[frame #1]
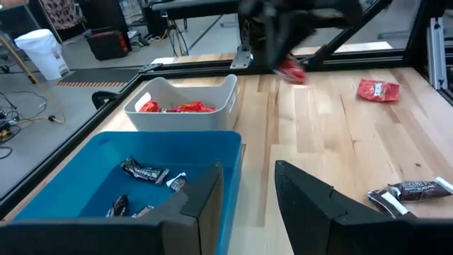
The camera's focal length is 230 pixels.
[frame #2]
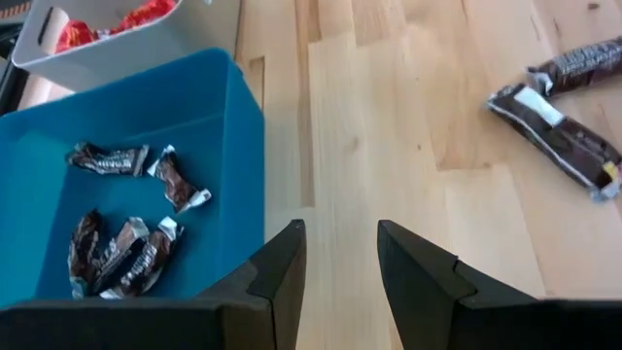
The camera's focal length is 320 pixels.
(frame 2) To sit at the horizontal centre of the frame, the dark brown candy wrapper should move left.
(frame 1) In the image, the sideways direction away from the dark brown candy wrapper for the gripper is left.
